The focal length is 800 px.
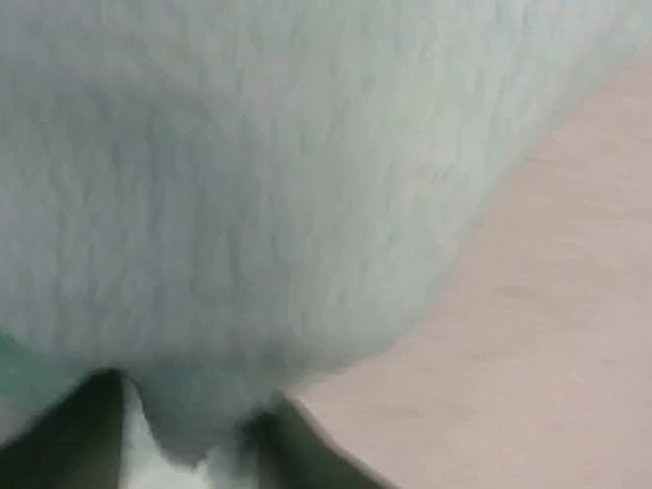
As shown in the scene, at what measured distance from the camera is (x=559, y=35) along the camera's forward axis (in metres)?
0.135

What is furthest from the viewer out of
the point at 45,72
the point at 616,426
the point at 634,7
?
the point at 616,426

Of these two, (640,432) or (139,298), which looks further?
(640,432)

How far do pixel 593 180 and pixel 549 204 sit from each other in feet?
0.037

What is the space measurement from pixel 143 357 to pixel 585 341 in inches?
5.65

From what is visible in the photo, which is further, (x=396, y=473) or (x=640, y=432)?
(x=640, y=432)

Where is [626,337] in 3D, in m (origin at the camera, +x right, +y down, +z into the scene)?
(0.086, 0.027, 0.244)

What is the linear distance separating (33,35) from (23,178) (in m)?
0.023

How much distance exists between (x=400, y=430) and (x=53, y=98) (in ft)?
0.488

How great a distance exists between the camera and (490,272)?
197 millimetres

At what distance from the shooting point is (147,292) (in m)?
0.134

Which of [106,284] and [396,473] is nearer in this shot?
[106,284]

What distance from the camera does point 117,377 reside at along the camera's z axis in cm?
13.5

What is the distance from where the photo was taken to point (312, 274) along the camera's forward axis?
0.465 ft

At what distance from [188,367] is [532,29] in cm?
8.0

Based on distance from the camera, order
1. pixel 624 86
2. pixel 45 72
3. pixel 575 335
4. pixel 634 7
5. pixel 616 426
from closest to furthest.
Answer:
pixel 45 72, pixel 634 7, pixel 624 86, pixel 575 335, pixel 616 426

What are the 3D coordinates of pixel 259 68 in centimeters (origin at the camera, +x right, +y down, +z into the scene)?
(-1.1, -2.7, 12.6)

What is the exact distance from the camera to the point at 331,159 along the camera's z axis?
13.6 cm

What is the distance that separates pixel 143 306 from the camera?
0.440ft

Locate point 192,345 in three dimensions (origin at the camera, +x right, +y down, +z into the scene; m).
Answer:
(-0.024, 0.018, 0.140)

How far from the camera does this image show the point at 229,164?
13.1 cm

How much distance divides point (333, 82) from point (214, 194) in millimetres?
26

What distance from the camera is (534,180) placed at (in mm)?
181
